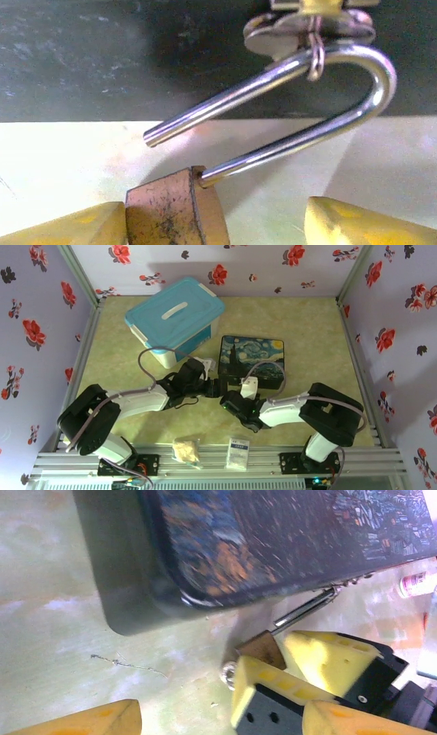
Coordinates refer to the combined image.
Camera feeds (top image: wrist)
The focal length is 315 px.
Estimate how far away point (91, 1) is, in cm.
6.0
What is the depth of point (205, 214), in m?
0.085
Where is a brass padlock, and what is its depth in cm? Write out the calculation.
Position in the image: (172, 233)
Endpoints: (128, 242), (225, 221)
Apparent size = √((225 − 128)² + (242 − 221)²) = 99 px
Actual size ≈ 2.8 cm
Depth = focal length × actual size ÷ apparent size = 315 × 2.8 ÷ 99 = 8.9 cm
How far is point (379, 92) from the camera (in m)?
0.068
